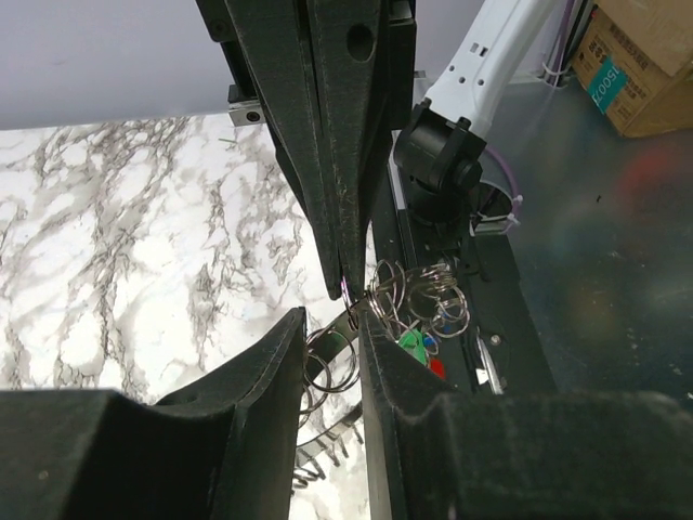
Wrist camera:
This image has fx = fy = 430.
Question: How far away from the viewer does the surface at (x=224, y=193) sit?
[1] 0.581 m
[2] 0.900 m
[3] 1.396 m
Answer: 1

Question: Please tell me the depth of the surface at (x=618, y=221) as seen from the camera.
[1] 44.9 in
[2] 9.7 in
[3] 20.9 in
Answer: 3

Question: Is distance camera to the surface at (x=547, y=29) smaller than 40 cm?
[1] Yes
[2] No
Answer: 2

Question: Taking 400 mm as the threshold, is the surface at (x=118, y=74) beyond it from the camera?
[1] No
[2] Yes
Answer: 2

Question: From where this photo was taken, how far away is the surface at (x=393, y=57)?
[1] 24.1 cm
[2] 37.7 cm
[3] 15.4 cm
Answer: 3

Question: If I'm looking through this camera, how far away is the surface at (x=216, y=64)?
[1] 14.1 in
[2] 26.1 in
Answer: 2

